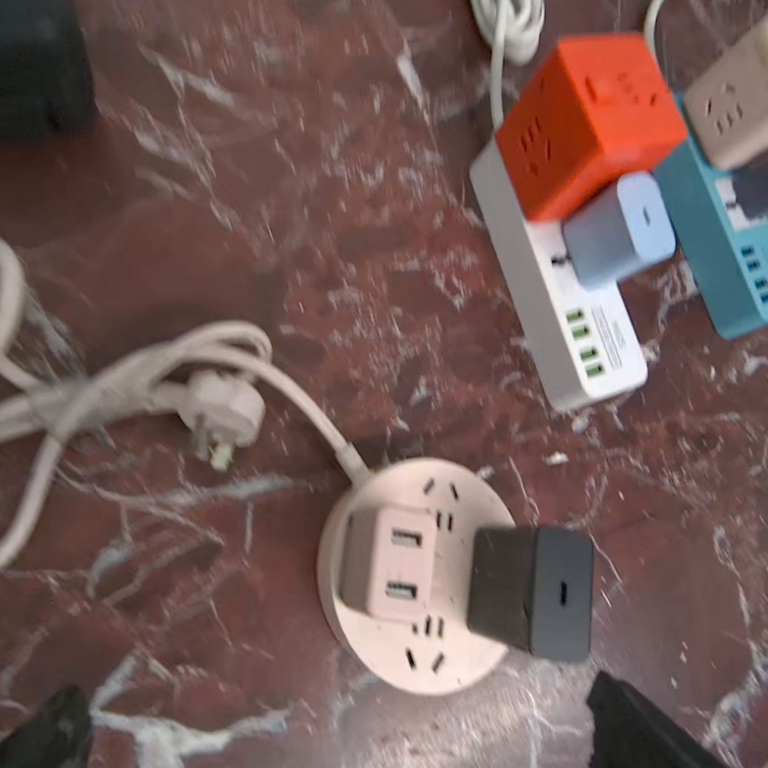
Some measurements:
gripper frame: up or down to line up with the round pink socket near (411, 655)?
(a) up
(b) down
b
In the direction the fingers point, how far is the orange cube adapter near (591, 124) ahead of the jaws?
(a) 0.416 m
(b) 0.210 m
b
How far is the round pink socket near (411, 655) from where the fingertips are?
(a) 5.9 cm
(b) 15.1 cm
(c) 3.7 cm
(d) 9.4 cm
b
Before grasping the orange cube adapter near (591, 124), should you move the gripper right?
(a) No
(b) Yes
b
